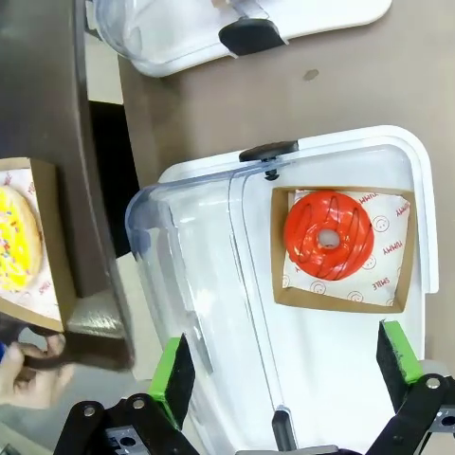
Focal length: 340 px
### A rangefinder aimed at the red donut located at column 329, row 232 accidentally measured the yellow donut located at column 4, row 234 instead. Is the resulting reading for the red donut located at column 329, row 232 too low or too high?
too low

### If the yellow donut located at column 4, row 234 gets picked up only if it is not closer to the camera than the red donut located at column 329, row 232, does the yellow donut located at column 4, row 234 get picked up?
no

### Panning a tight window horizontally from the red donut located at column 329, row 232 toward the yellow donut located at column 4, row 234: is that a pan to the right or left?
left

### For the yellow donut located at column 4, row 234 to have a larger x coordinate than the red donut located at column 329, row 232, which way must the x-axis increase across the image: left or right?
left

